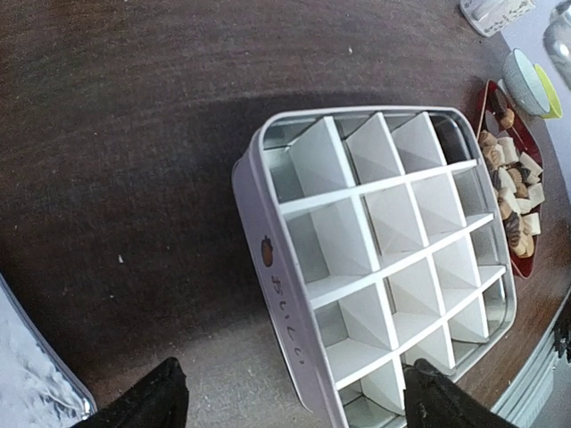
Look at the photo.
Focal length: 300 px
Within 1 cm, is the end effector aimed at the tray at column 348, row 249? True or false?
false

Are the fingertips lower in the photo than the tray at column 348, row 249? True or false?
True.

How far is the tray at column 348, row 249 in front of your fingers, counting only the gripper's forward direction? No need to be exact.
Approximately 8 cm.

